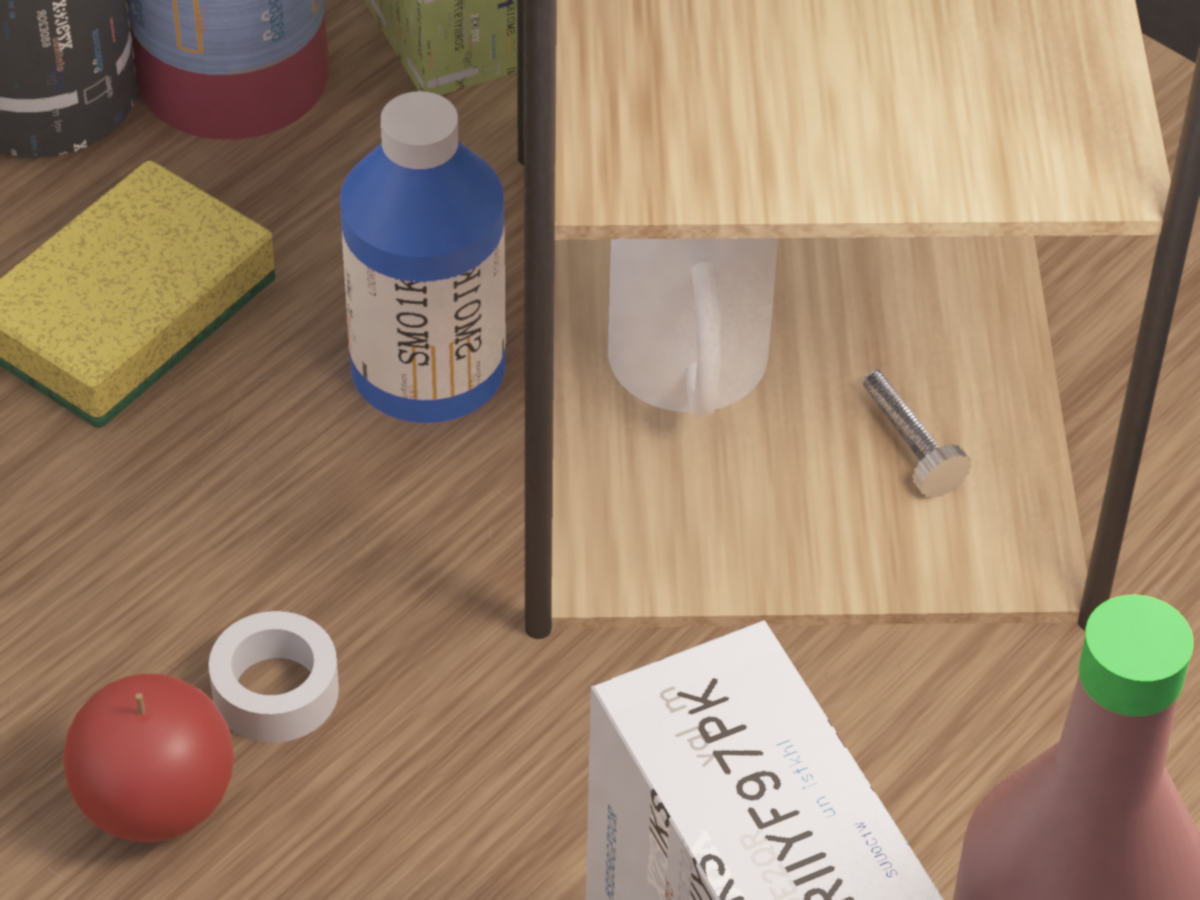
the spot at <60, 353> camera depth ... 1.34 m.
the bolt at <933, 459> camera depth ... 1.31 m.
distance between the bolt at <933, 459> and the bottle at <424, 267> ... 0.22 m.
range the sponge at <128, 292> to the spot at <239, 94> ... 0.13 m.
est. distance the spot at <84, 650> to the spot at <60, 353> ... 0.13 m.
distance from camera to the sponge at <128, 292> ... 1.36 m.
